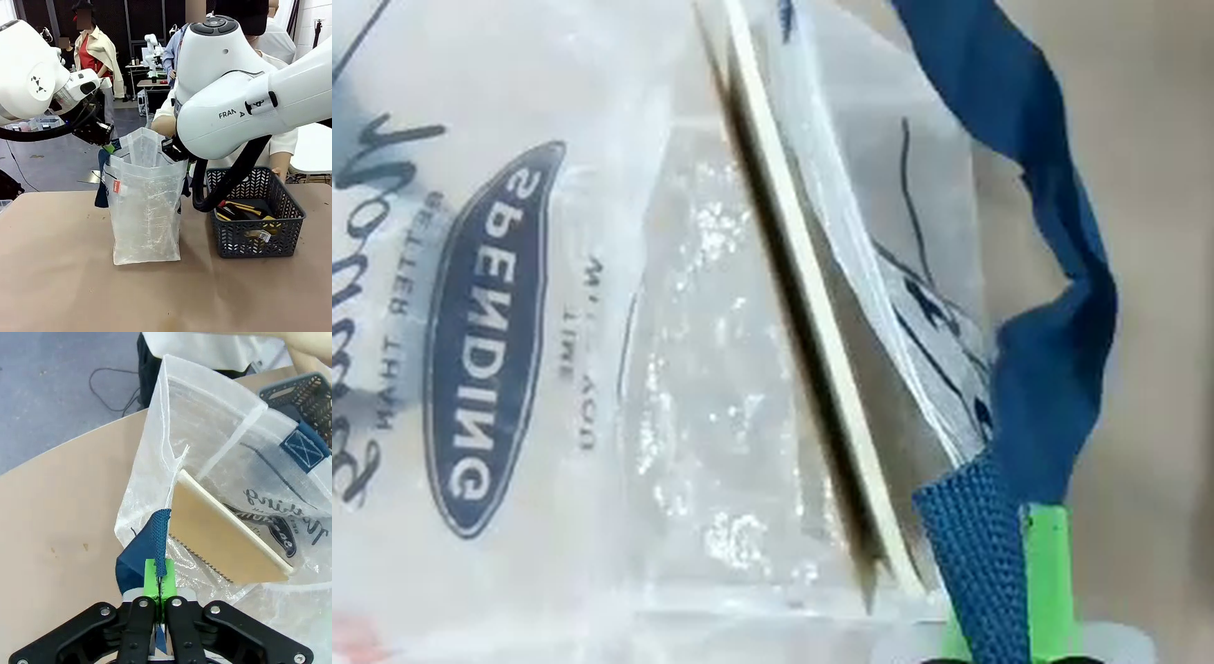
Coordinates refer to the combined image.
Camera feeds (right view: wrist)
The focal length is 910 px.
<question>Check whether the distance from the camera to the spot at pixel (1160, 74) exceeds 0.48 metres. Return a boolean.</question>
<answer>False</answer>
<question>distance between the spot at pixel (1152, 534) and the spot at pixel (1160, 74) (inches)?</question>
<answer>~8.2 inches.</answer>
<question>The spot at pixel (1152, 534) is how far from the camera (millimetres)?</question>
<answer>~358 millimetres.</answer>
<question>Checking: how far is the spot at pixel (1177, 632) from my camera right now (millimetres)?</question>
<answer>~349 millimetres.</answer>
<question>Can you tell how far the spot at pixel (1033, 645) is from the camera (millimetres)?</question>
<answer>~106 millimetres.</answer>
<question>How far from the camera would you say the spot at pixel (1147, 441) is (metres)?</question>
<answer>~0.364 metres.</answer>
